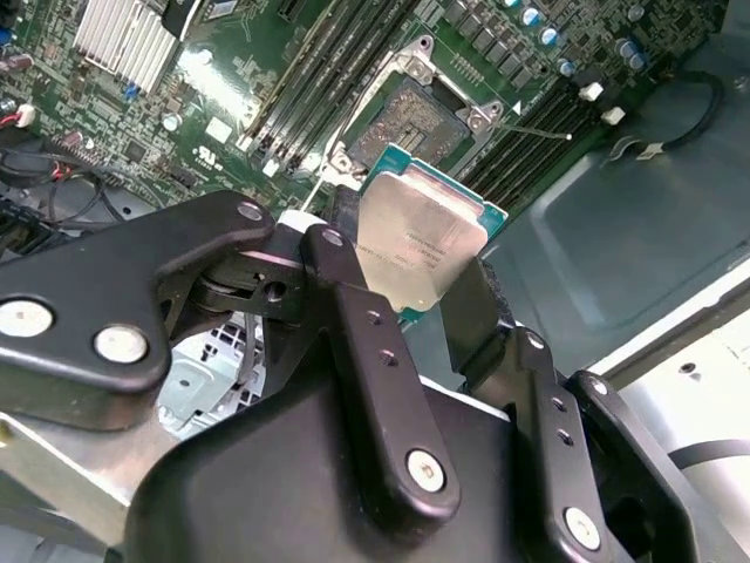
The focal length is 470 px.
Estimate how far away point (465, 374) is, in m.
0.13
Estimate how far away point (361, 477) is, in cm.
6.3
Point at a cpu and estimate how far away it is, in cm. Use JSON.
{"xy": [422, 239], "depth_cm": 14.7}
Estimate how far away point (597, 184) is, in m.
0.27
